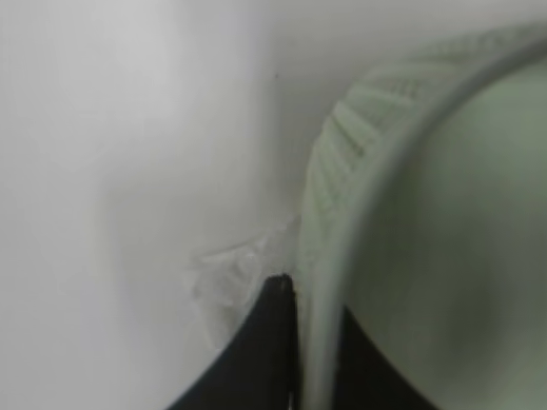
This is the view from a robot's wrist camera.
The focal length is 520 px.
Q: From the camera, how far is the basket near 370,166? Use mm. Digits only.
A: 163
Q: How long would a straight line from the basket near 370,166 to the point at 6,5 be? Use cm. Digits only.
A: 12.0
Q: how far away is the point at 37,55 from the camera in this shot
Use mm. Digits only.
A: 161
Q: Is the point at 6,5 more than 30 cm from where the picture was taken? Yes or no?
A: no
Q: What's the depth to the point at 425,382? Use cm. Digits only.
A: 17.7
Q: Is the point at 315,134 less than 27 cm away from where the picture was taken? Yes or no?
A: yes
